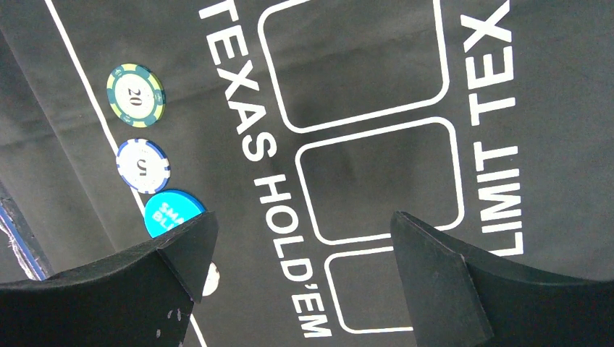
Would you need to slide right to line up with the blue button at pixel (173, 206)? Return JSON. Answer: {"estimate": false}
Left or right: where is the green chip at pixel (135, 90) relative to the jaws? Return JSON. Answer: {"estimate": "left"}
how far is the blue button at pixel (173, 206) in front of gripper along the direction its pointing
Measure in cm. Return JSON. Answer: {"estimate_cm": 4.6}
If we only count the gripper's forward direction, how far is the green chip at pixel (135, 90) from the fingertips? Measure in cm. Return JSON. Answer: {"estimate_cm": 8.9}
